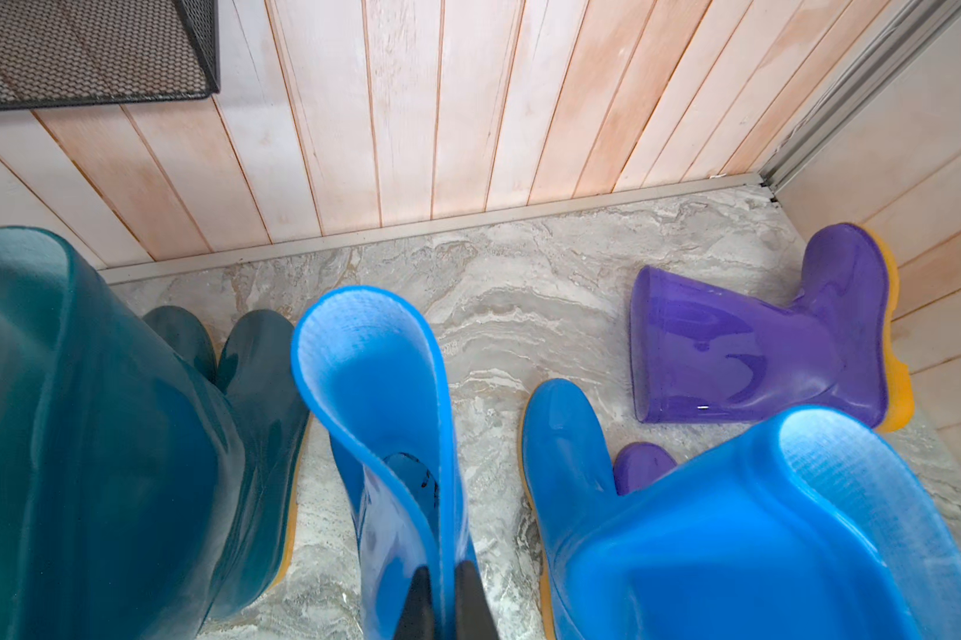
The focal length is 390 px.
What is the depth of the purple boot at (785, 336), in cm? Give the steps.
Physical span ≈ 27.7 cm
Edge pixels: (630, 355), (889, 324)
Apparent span = √((889 - 630)² + (355 - 324)²) = 261 px
Depth = focal length · physical span / apparent span = 390 · 27.7 / 261 = 41.4 cm
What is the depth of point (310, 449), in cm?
38.5
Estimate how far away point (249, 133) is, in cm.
37.1
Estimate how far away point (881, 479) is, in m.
0.137
